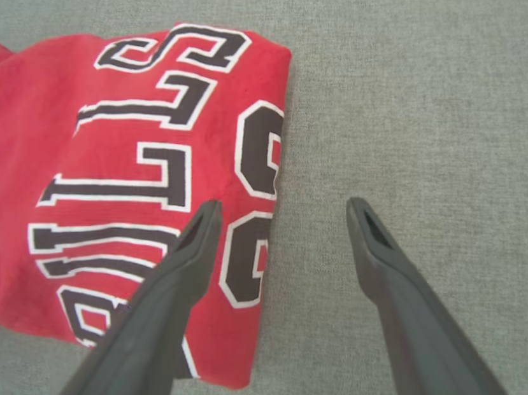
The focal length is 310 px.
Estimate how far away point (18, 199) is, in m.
0.128
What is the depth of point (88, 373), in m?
0.055
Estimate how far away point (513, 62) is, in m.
0.157
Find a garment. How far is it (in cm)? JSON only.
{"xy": [67, 142], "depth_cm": 13.2}
